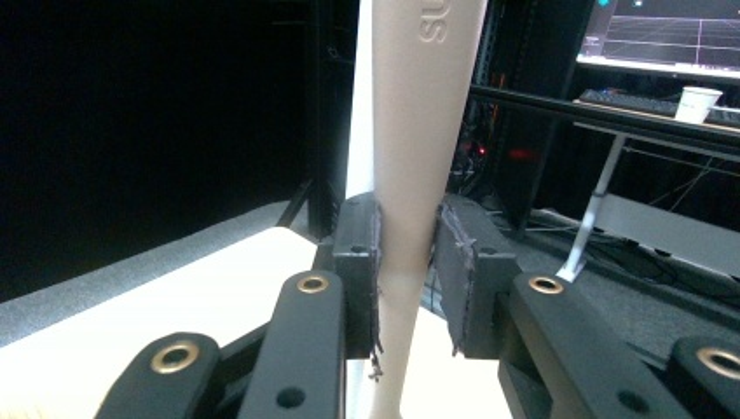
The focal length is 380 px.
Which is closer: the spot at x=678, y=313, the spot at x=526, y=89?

the spot at x=678, y=313

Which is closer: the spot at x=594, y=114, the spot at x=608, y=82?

the spot at x=594, y=114

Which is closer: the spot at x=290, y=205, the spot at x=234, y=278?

the spot at x=234, y=278

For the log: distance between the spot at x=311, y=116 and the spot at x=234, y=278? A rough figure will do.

about 88 centimetres

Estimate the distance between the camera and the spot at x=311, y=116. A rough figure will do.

about 132 centimetres

